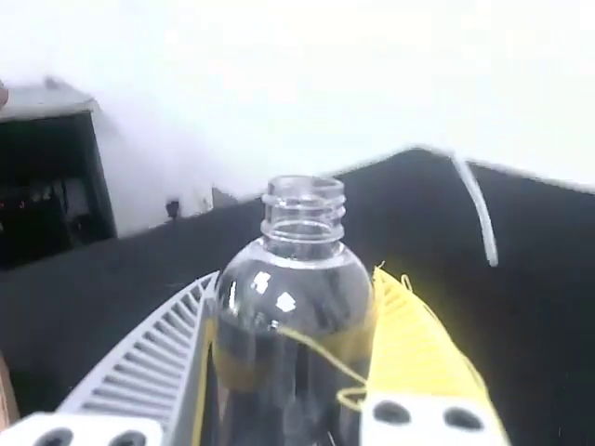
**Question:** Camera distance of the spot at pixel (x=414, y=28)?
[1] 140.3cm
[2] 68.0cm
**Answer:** [2] 68.0cm

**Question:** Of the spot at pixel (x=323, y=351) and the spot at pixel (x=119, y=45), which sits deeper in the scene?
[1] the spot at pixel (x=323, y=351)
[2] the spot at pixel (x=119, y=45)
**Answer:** [2] the spot at pixel (x=119, y=45)

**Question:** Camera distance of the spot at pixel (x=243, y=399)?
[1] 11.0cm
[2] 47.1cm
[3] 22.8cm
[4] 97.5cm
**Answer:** [1] 11.0cm

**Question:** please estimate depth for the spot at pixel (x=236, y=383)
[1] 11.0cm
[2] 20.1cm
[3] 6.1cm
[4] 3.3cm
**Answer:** [1] 11.0cm

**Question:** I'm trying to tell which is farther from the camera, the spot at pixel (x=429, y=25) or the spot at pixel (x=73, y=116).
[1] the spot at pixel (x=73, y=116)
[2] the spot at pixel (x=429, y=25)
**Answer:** [1] the spot at pixel (x=73, y=116)

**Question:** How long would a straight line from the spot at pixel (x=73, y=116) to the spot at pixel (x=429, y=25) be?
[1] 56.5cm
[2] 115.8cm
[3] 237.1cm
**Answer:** [2] 115.8cm

